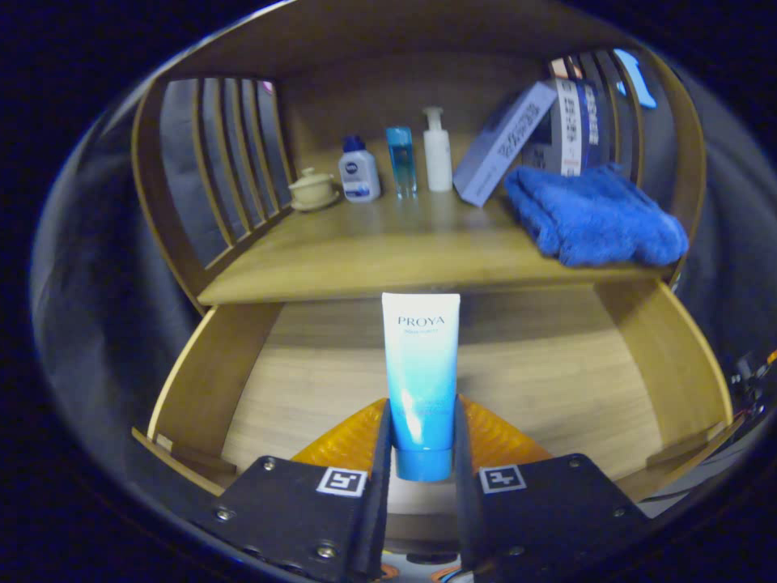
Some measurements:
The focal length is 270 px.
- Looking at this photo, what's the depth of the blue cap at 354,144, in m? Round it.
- 0.33m
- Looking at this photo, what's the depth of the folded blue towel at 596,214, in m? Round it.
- 0.18m
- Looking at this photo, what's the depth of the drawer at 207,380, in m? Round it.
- 0.21m
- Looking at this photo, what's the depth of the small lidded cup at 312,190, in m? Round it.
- 0.38m
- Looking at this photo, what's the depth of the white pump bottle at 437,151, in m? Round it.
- 0.38m
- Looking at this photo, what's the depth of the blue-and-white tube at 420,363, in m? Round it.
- 0.12m
